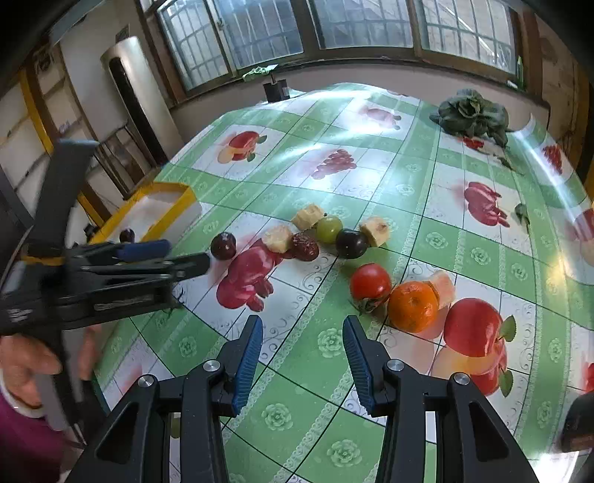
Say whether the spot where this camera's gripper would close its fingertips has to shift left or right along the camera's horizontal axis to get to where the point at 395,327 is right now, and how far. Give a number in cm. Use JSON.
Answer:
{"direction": "right", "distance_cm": 7.1}

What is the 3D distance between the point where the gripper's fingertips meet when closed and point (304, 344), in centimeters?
4.2

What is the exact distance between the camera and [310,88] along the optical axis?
107.5 cm

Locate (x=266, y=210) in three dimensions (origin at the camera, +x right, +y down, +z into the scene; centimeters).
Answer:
(-4.0, -6.5, 27.3)

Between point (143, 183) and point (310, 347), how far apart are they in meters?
1.797

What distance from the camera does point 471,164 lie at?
0.843ft

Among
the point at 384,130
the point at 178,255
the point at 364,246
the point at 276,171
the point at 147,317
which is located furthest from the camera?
the point at 384,130

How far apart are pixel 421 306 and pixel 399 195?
155 mm

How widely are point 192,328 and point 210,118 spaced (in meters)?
1.912

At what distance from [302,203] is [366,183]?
3.31 inches

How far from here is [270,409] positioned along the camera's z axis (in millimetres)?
138

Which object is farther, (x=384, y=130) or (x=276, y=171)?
(x=384, y=130)

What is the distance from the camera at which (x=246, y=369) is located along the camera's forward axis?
8.2 centimetres

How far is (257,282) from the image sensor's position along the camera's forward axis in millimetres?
208

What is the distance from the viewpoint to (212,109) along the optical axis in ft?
4.687

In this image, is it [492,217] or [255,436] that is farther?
[492,217]

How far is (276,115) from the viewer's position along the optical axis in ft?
1.292

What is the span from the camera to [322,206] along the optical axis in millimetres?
253

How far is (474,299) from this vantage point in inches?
5.87

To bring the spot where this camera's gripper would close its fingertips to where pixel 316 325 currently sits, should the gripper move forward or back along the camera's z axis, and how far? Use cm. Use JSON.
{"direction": "forward", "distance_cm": 4.2}

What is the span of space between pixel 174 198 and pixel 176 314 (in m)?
0.209

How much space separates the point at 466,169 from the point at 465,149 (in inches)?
3.42

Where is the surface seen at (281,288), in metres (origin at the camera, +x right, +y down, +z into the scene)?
(-0.015, 0.021, 0.199)

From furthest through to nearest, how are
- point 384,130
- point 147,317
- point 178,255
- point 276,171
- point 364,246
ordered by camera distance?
1. point 384,130
2. point 276,171
3. point 178,255
4. point 147,317
5. point 364,246

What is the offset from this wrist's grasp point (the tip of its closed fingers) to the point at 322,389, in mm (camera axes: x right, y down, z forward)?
(15, 50, 11)

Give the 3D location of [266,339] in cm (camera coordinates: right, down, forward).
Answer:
(-2.5, 5.9, 17.2)
